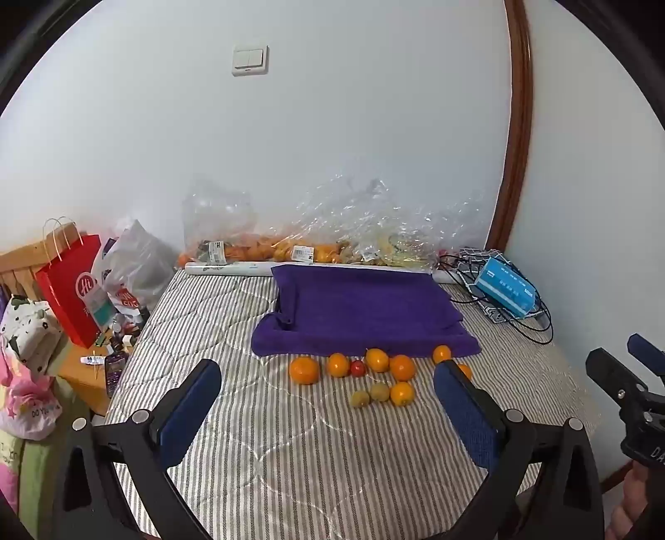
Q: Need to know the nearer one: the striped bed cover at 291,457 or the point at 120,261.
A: striped bed cover at 291,457
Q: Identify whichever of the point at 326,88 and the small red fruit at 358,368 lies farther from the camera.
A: point at 326,88
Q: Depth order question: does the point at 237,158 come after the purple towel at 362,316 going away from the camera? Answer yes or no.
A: Yes
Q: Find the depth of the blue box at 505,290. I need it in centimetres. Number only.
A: 49
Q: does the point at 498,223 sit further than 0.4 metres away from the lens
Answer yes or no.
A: Yes
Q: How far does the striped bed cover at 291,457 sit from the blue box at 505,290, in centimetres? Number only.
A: 55
